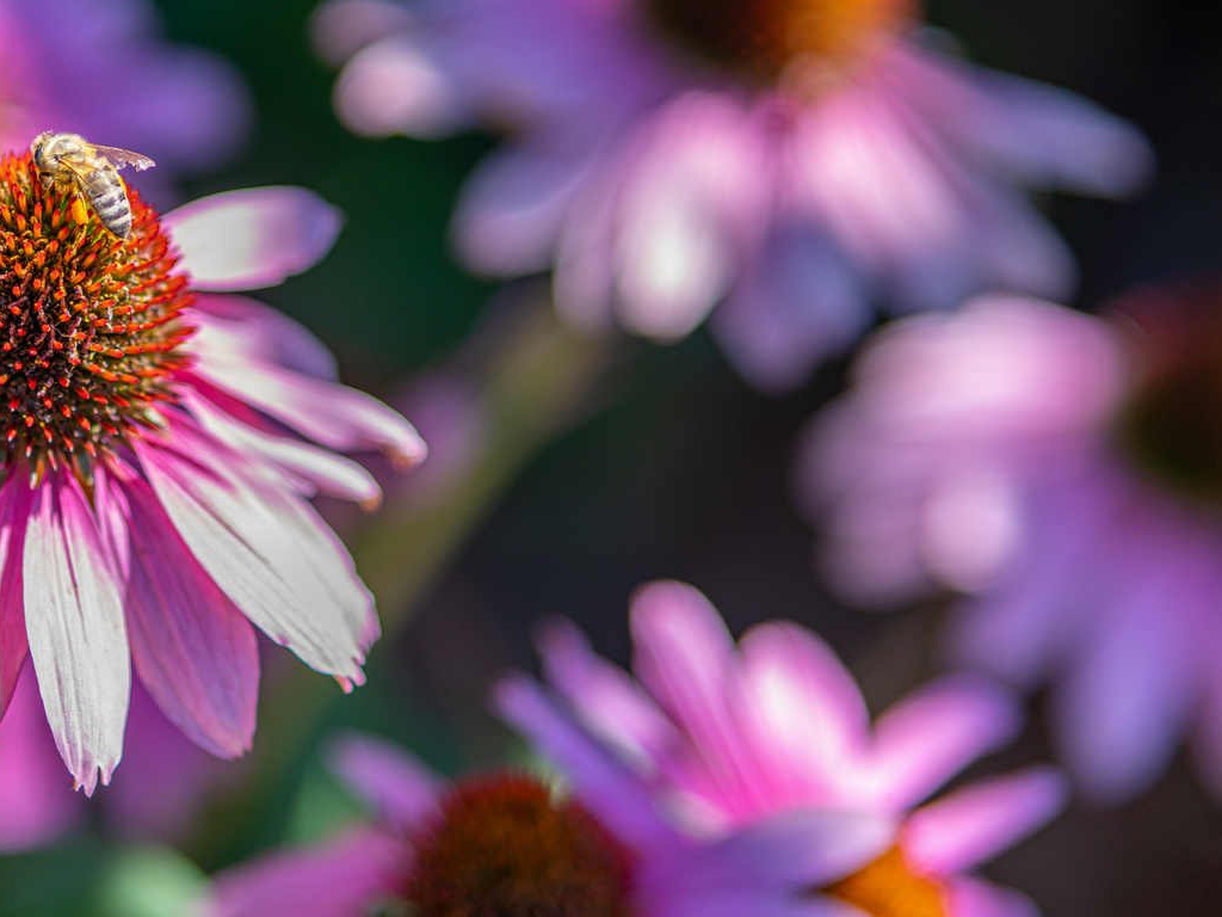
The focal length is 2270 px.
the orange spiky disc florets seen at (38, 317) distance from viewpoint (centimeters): 22
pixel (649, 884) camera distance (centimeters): 26
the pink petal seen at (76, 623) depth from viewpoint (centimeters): 21
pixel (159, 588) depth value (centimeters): 23
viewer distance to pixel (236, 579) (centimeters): 22
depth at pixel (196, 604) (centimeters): 23
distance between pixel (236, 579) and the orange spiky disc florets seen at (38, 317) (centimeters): 3
